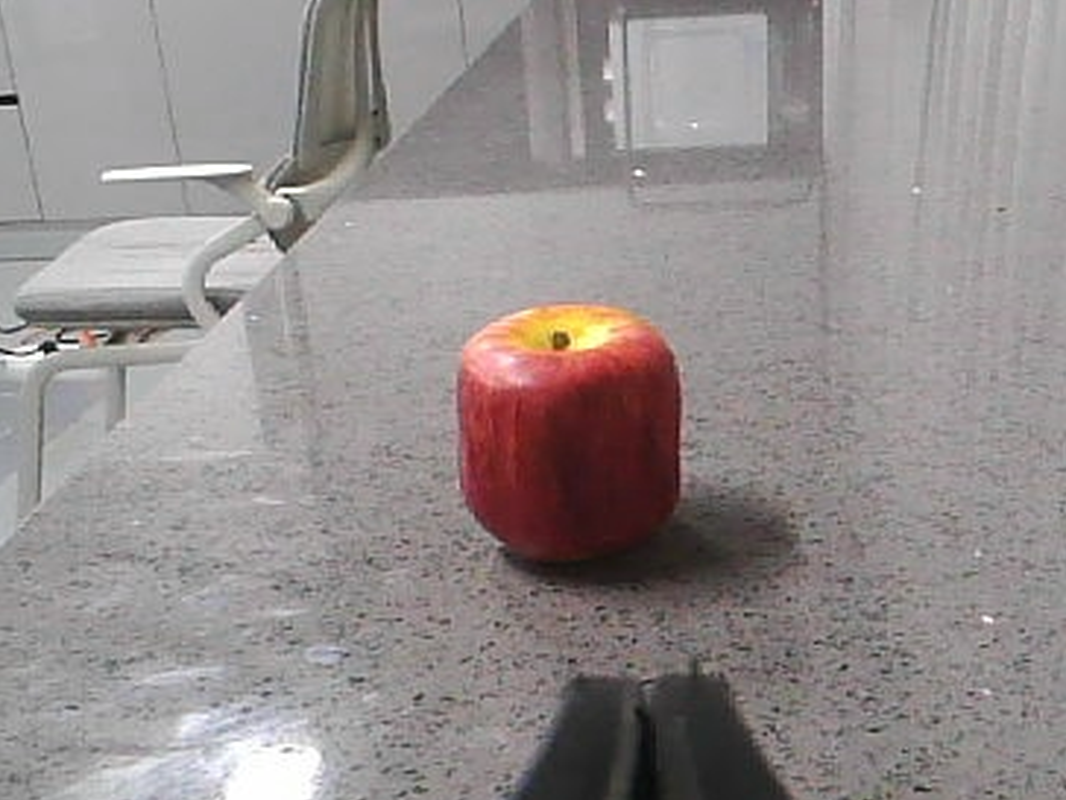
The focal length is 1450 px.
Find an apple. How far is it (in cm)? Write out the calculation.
Location: (569, 391)
Opposite edges: (461, 433), (677, 433)
Size in pixels = 677 - 461 = 216 px
Actual size: about 5.9 cm
Distance from the camera = focal length * actual size / size in pixels = 1450 * 5.9 / 216 = 39.6 cm
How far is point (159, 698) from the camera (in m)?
0.357
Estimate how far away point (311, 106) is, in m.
2.207
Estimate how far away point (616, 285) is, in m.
0.677
